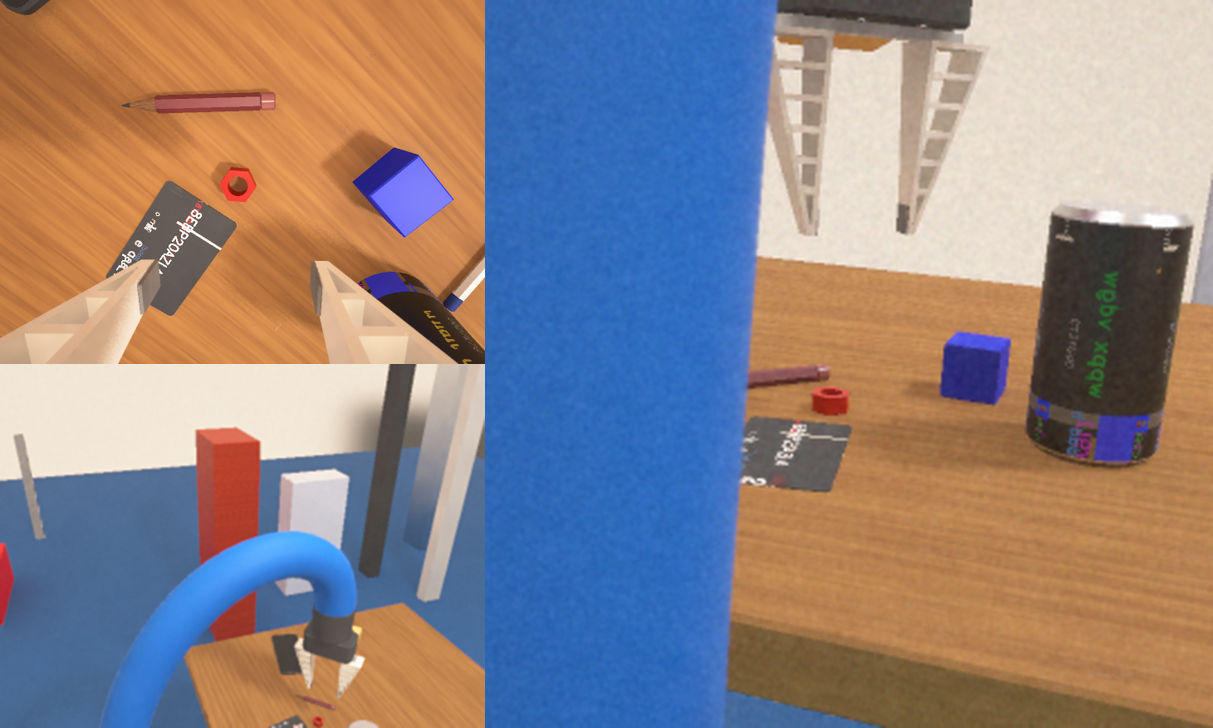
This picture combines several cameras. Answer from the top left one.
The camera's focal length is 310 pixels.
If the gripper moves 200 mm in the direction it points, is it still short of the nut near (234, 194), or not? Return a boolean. False
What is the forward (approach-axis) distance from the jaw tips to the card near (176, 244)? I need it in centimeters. 9.7 cm
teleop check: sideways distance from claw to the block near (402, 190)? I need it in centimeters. 8.4 cm to the right
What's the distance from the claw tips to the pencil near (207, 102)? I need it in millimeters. 108 mm
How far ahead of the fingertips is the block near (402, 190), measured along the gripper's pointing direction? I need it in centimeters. 6.5 cm
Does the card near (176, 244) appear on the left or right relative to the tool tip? Left
